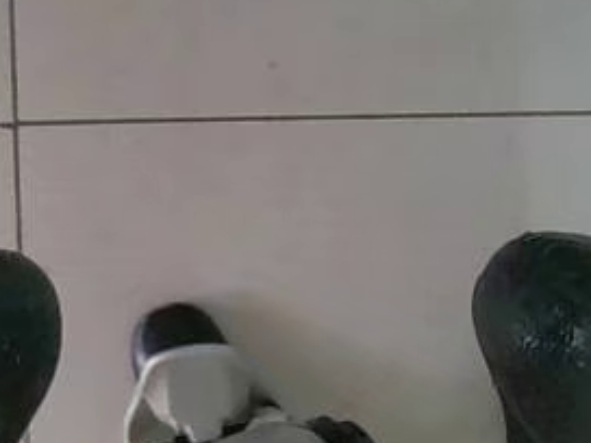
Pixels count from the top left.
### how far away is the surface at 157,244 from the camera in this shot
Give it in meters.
0.630

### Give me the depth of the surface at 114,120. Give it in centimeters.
62.5

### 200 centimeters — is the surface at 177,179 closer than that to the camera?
yes

